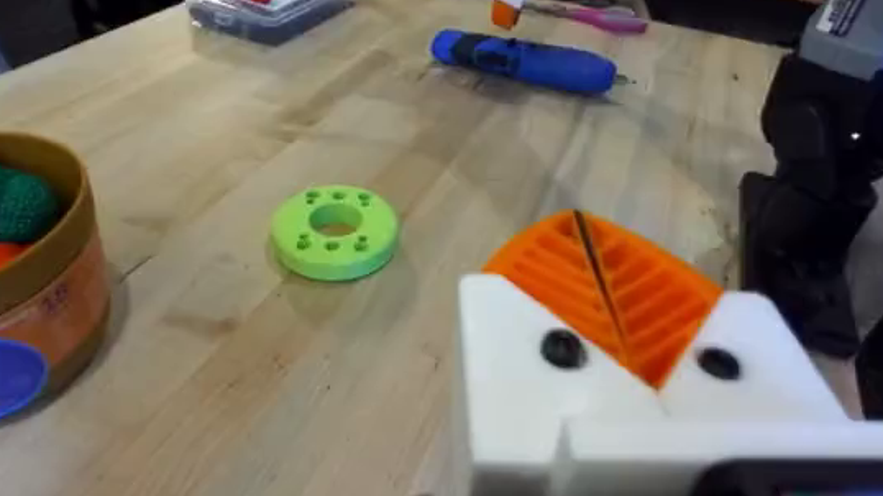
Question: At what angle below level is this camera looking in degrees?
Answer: 41

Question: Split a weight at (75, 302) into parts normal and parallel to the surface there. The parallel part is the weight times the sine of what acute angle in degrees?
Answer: 84

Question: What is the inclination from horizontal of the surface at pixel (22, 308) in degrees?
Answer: 86

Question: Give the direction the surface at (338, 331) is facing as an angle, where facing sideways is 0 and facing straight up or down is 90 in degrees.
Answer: 90

